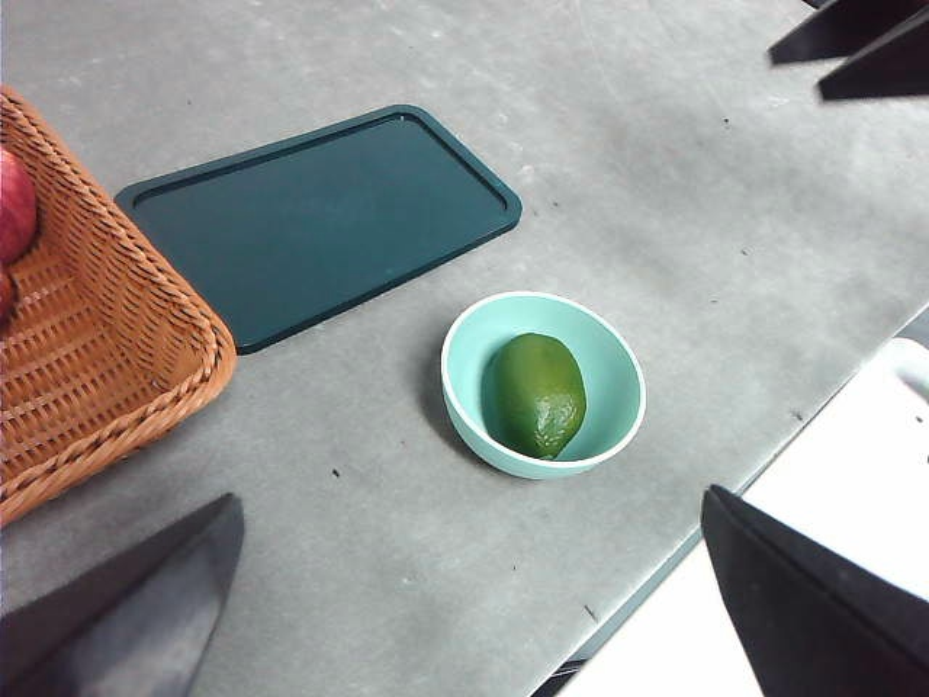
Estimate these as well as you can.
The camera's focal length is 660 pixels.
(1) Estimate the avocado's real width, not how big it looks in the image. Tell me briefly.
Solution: The width of the avocado is 5.3 cm.
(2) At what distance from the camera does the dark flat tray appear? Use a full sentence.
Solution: The dark flat tray lies at roughly 48.9 cm from the camera.
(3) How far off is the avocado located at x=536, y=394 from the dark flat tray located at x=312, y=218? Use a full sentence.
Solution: From the dark flat tray to the avocado it is 22.5 cm.
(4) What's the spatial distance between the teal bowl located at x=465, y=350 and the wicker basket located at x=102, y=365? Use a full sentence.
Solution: The straight-line distance between the teal bowl and the wicker basket is 20.9 cm.
